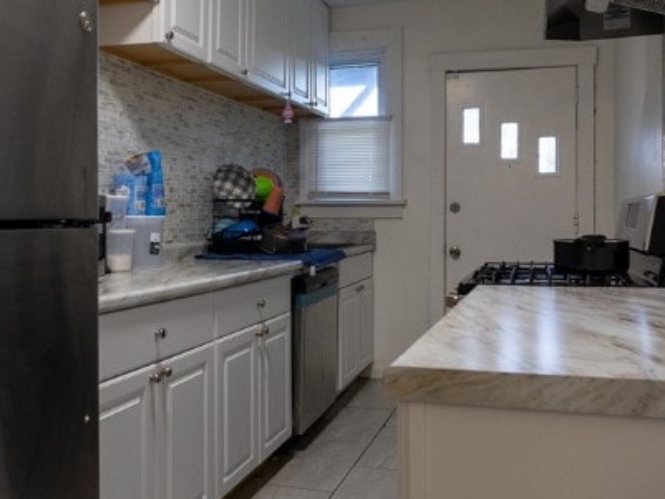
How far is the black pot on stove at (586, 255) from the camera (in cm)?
199.1
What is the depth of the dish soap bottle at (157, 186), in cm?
268.9
